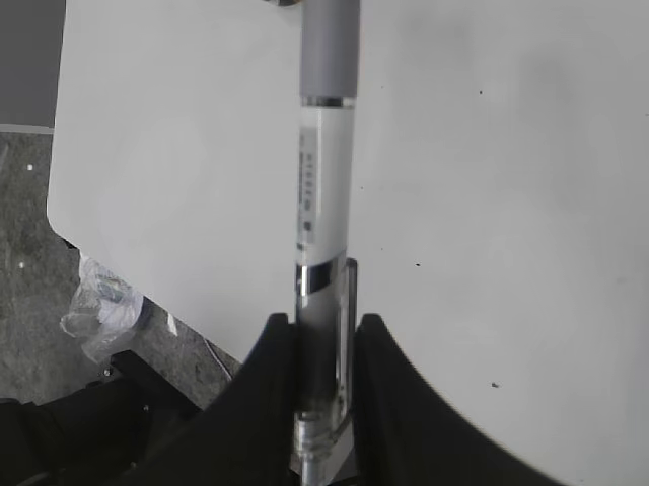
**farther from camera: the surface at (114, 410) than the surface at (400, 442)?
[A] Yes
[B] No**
[A] Yes

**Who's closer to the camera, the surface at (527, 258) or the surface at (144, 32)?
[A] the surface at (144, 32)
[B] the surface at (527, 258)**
[B] the surface at (527, 258)

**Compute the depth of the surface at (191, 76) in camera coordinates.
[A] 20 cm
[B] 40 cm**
[B] 40 cm

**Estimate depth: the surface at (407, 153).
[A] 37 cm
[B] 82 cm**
[A] 37 cm

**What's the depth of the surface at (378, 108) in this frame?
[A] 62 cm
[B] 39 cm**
[B] 39 cm

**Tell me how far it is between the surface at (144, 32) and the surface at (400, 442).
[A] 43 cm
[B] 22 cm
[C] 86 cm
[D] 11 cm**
[A] 43 cm

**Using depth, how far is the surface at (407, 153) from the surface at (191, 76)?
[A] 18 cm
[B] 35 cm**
[A] 18 cm

